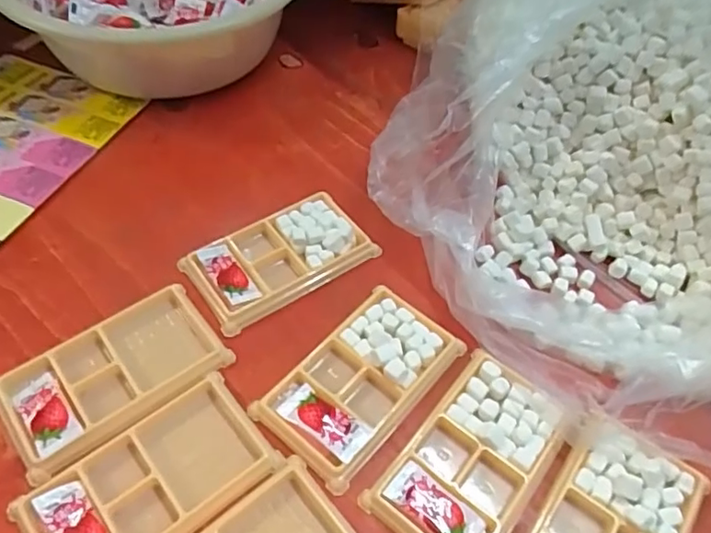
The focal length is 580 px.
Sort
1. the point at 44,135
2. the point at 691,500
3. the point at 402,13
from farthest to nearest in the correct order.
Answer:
the point at 402,13
the point at 44,135
the point at 691,500

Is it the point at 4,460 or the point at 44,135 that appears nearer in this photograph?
the point at 4,460

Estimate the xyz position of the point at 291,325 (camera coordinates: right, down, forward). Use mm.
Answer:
(-47, 43, 425)

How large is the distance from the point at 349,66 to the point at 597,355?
398mm

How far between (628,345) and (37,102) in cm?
55.3

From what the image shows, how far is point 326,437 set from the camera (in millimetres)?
360

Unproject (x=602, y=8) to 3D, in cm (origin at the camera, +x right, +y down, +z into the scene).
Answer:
(19.6, -20.5, 46.0)

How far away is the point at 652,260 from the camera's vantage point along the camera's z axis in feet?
1.522

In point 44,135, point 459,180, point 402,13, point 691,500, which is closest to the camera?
point 691,500

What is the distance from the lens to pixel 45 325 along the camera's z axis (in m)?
0.410

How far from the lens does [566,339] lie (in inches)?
15.97

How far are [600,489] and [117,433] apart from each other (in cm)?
29.5

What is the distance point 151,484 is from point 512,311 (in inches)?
10.08

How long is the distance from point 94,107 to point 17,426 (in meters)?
0.316

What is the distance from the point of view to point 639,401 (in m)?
0.377

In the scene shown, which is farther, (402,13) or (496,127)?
(402,13)

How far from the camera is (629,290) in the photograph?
17.79 inches

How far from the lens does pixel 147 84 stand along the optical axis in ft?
1.797

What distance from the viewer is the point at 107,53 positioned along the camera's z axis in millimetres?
500

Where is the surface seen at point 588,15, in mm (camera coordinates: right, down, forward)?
(182, -197, 455)

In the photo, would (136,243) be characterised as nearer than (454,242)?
No

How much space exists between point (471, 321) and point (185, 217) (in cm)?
24.5

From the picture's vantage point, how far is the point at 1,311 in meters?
0.417
